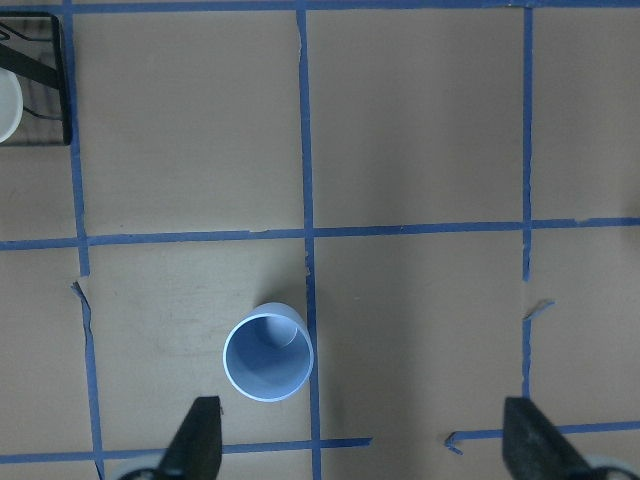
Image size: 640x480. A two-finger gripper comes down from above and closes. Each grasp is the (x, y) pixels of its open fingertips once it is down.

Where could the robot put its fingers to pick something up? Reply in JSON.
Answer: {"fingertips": [[222, 340], [316, 360]]}

